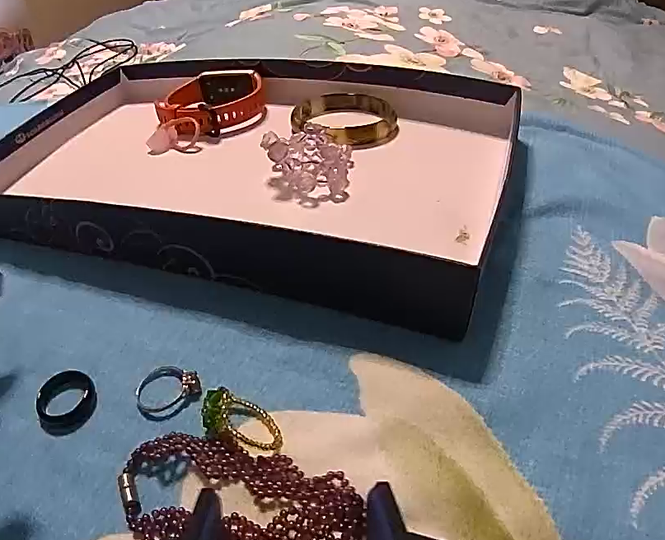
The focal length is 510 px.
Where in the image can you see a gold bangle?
(345, 117)

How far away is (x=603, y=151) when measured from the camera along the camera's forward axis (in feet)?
0.886

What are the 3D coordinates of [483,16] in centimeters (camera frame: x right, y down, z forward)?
(30.9, -53.1, 91.5)

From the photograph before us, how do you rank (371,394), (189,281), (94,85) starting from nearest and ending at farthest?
(371,394) < (189,281) < (94,85)

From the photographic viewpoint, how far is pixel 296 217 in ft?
0.738

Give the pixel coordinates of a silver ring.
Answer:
[165, 391]

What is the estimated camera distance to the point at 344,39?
606 mm

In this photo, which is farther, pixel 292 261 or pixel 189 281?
pixel 189 281

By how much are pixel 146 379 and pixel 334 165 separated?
135 millimetres

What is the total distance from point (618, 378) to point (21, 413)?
208mm

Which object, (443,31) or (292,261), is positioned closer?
(292,261)

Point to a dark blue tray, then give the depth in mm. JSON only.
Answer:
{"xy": [222, 257], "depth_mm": 182}

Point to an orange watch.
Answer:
[218, 99]

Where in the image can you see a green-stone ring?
(238, 422)

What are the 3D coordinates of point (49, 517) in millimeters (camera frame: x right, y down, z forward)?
(-83, 69, 118)

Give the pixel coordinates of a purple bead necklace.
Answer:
[263,509]

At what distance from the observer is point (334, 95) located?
0.316 metres

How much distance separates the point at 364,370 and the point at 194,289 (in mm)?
76

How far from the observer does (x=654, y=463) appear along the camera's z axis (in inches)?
4.91

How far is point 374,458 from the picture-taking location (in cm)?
13.3

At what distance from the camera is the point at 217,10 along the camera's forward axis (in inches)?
41.04

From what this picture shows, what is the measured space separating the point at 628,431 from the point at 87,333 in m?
0.194

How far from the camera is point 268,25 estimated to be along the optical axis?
675mm
